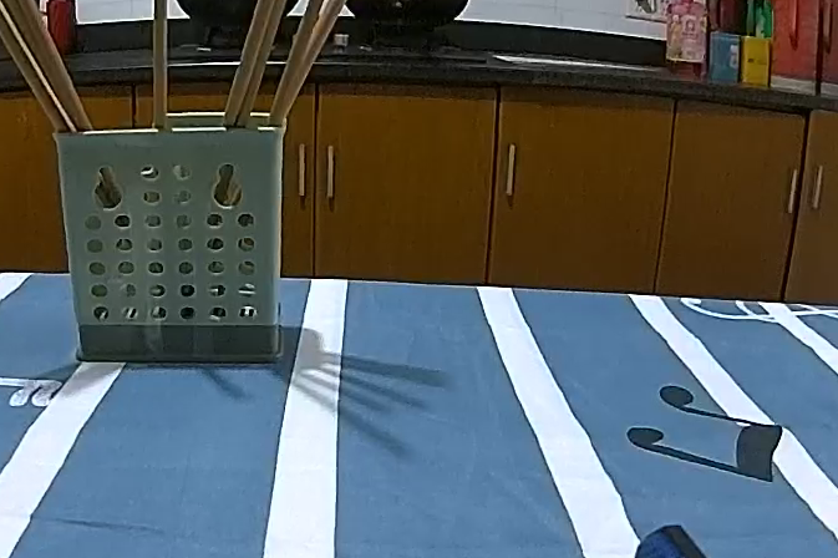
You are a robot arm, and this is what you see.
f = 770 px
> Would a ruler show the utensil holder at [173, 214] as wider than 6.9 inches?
Nope
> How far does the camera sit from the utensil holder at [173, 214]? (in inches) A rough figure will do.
17
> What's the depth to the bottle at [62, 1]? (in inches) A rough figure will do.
74
